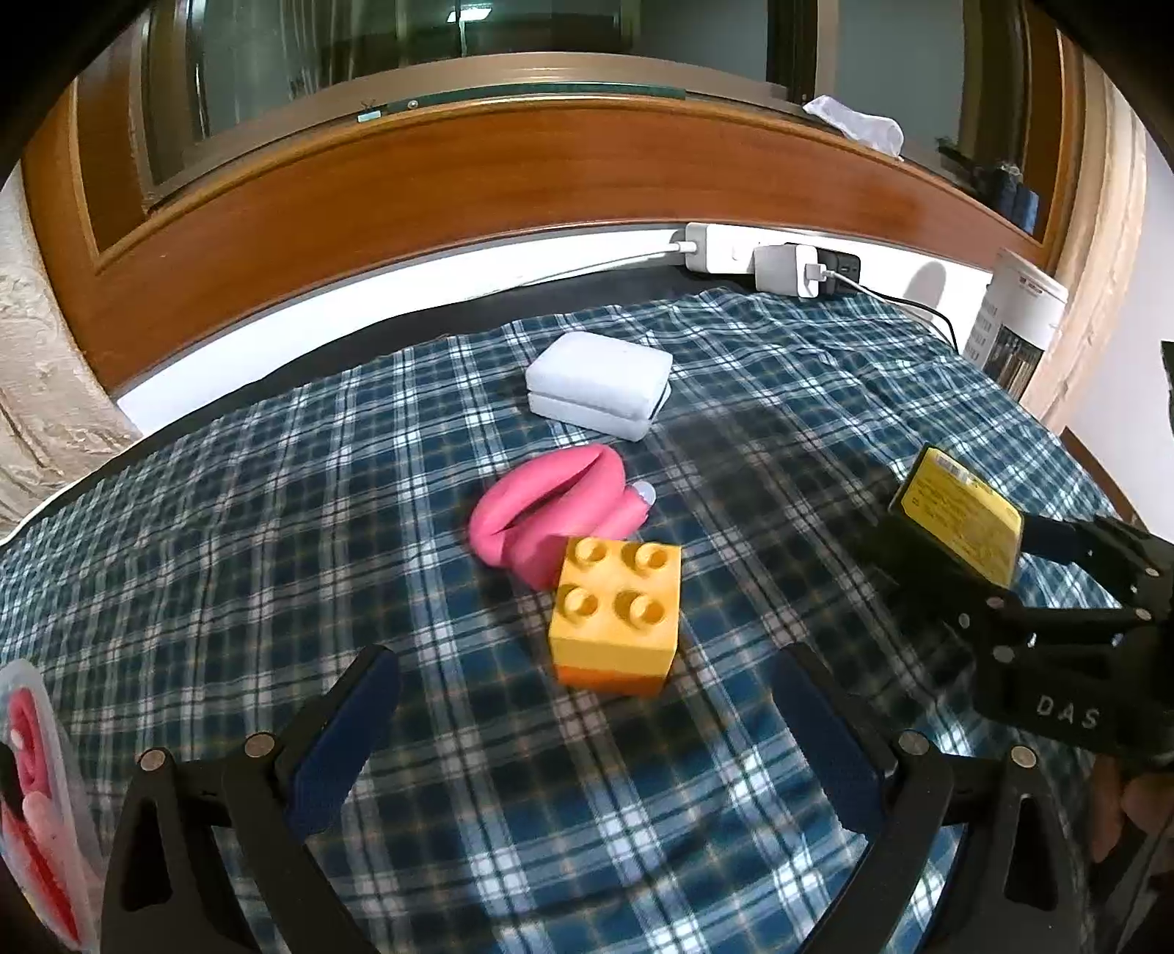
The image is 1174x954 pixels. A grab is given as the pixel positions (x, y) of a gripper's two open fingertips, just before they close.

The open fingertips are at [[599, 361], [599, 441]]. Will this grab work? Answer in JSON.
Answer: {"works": true}

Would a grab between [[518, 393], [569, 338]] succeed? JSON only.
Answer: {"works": false, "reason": "slips"}

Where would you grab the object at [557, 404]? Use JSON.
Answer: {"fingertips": [[509, 398], [685, 387]]}

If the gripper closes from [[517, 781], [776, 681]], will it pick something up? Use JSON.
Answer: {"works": false, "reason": "slips"}

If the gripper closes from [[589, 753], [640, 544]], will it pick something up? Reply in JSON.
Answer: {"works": true}

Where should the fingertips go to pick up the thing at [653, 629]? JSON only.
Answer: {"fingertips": [[528, 626], [701, 647]]}

